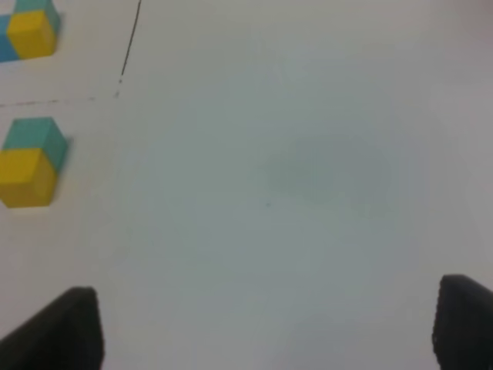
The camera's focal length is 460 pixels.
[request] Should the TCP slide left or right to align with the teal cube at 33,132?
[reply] left
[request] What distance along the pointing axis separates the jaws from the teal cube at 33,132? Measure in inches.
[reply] 10.0 in
